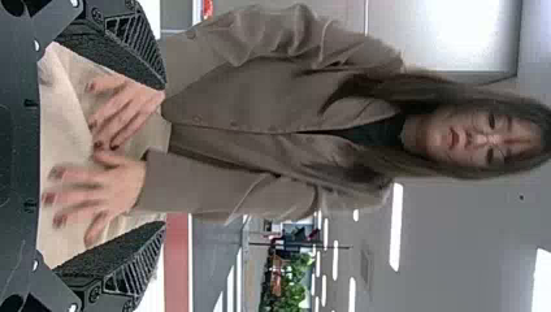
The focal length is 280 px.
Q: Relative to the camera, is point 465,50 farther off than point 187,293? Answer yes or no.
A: No
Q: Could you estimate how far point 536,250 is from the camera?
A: 1.80 meters
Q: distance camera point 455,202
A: 2.69 meters
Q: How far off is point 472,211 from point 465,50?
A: 1.37 meters
